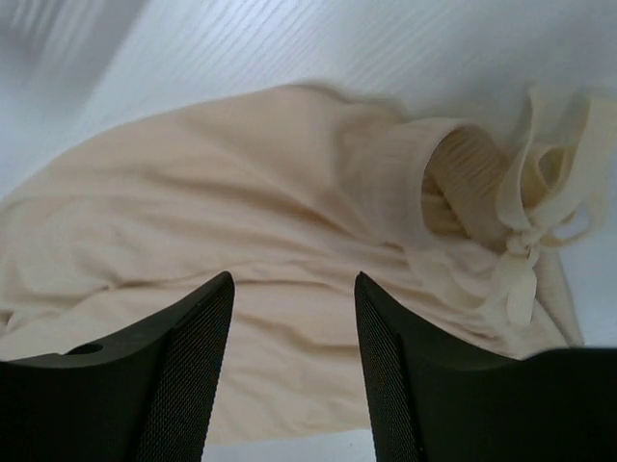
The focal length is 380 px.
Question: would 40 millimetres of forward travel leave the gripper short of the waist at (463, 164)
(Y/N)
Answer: Y

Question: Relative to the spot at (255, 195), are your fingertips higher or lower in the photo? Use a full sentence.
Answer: In the photo, the fingertips appear lower than the spot at (255, 195).

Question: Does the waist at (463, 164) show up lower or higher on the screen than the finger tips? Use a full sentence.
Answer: The waist at (463, 164) is higher in the photo.

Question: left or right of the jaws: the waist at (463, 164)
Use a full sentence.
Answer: Relative to the end effector, the waist at (463, 164) falls on the right.

